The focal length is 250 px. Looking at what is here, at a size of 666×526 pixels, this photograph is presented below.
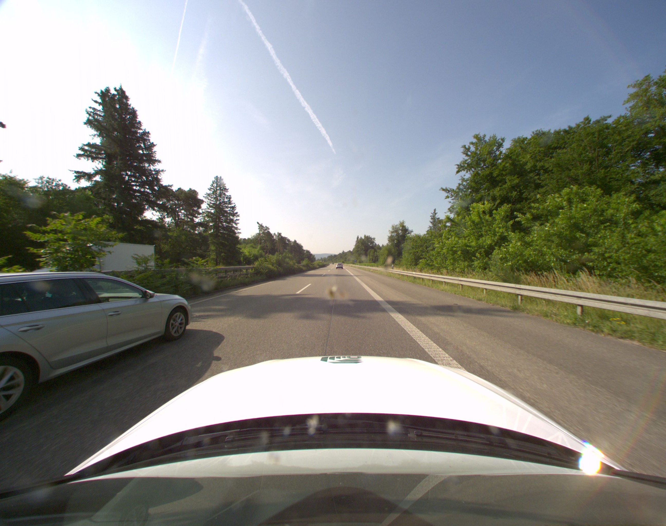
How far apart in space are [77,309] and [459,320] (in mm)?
7360

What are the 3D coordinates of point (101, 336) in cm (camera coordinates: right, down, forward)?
(-324, 101, 341)

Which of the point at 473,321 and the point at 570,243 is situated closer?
the point at 473,321

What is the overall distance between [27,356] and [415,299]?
9795 mm

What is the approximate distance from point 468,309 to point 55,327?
29.0 ft

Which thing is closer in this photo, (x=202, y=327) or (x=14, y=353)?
(x=14, y=353)

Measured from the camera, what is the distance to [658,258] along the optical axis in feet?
24.2

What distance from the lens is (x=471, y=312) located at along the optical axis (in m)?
7.31

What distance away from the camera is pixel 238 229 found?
247 ft

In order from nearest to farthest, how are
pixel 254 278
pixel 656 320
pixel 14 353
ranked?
pixel 14 353 → pixel 656 320 → pixel 254 278

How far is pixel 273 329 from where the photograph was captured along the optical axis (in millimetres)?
5742

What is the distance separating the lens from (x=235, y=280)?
1690 cm

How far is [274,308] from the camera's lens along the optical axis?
839cm

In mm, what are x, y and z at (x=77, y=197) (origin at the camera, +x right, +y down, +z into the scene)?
(-32215, -7877, 30831)

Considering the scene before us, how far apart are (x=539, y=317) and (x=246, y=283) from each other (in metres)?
16.6

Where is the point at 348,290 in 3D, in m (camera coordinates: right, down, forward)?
(0.58, 1.58, 13.68)

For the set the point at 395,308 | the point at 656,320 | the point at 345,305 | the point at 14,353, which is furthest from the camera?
the point at 345,305

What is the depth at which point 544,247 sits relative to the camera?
39.4ft

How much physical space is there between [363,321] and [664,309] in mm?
5625

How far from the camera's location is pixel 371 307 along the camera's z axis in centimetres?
840

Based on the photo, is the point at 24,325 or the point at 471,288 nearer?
the point at 24,325

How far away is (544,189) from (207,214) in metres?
71.4

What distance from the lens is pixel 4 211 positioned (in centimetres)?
2572
